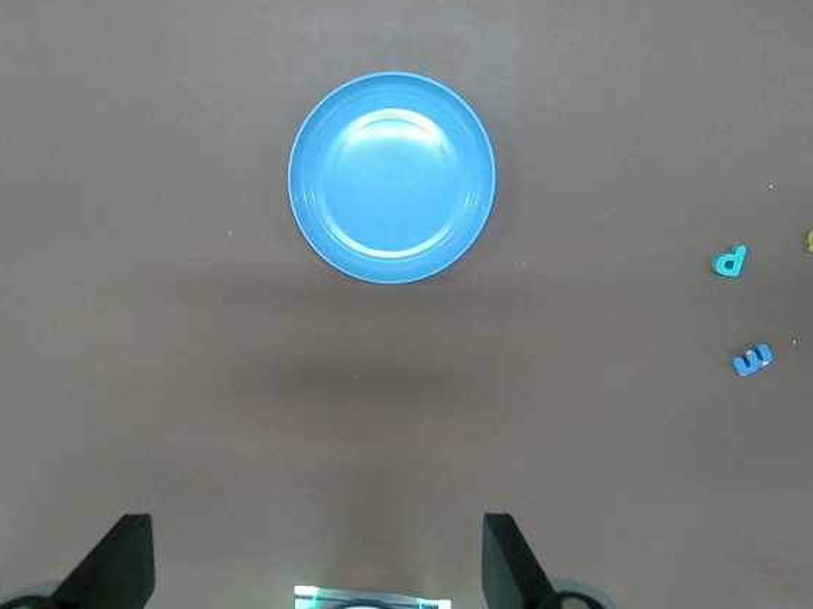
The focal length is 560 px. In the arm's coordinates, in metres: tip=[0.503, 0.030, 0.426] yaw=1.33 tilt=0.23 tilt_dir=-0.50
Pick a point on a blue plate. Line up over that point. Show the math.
Blue plate: pixel (394, 159)
Where the gripper would land: (368, 247)
Error right in the image ≈ 0.025 m
Error up in the image ≈ 0.086 m
Image right, in the arm's axes = (cos(yaw), sin(yaw)) = (cos(1.33), sin(1.33)) = (0.238, 0.971)
Image up, in the arm's axes = (-sin(yaw), cos(yaw)) = (-0.971, 0.238)
Move = error right × image right + error up × image up = 0.025 × (0.238, 0.971) + 0.086 × (-0.971, 0.238) = (-0.078, 0.045) m
Goal = tip + move = (0.503, 0.030) + (-0.078, 0.045) = (0.425, 0.075) m
Length of the move = √((-0.078)² + 0.045²) = 0.090 m
Lined up before moving (within 0.02 m)? 0.090 ≥ 0.02, so no
